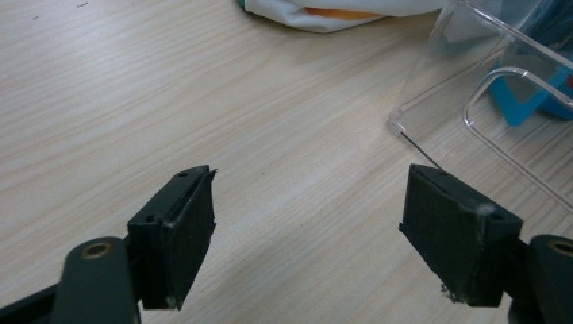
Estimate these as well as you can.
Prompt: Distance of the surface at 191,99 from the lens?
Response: It's roughly 18.3 centimetres from the lens.

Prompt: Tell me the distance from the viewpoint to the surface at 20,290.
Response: I'd say 12.2 centimetres.

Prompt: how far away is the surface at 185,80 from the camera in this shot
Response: I'd estimate 19.2 centimetres.

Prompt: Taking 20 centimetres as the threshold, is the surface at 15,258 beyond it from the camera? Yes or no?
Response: No.

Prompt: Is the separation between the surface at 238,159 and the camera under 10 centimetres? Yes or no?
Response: No.

